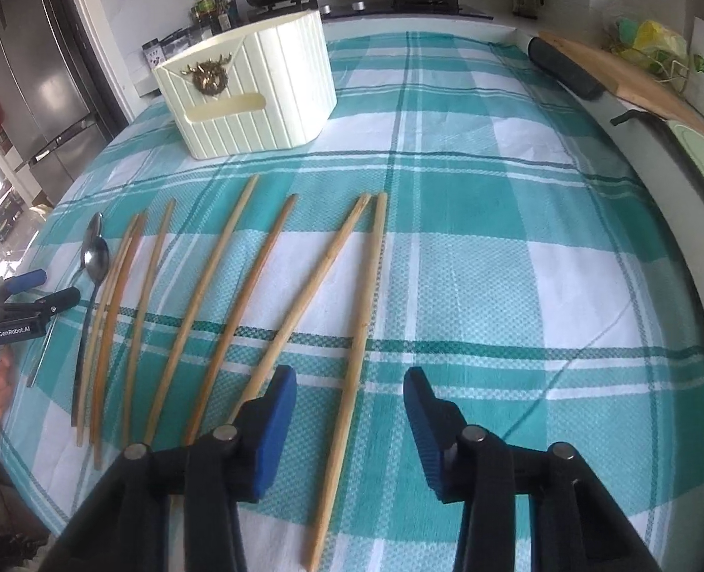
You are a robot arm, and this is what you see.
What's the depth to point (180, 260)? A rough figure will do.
About 217 millimeters from the camera.
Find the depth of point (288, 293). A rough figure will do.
Close to 185 millimeters.
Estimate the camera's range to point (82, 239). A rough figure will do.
Close to 273 millimeters.
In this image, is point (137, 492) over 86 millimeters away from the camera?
No.
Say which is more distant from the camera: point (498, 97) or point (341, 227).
Point (498, 97), by depth.
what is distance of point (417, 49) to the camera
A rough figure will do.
Point (417, 49) sits about 457 millimeters away.
